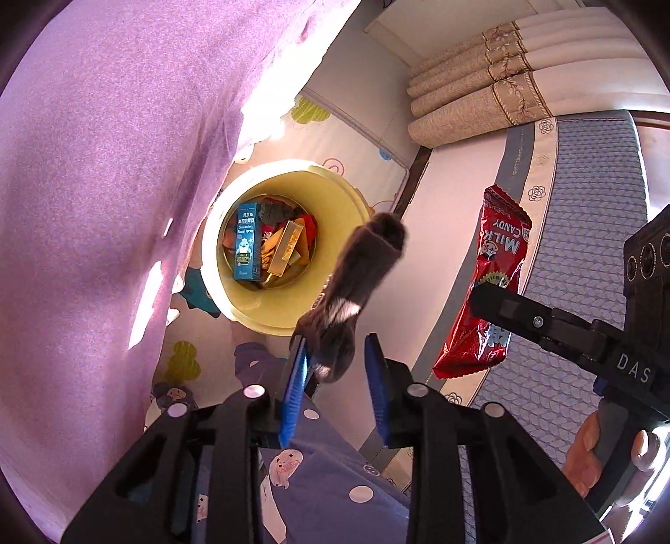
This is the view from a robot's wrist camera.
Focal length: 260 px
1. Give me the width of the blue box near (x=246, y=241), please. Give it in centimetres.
6.1 centimetres
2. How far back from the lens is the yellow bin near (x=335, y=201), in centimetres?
Looks like 47.8 centimetres.
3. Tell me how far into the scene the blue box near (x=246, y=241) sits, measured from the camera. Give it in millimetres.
It's roughly 547 millimetres from the lens.
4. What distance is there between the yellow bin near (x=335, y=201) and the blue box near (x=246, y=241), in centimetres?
22.0 centimetres
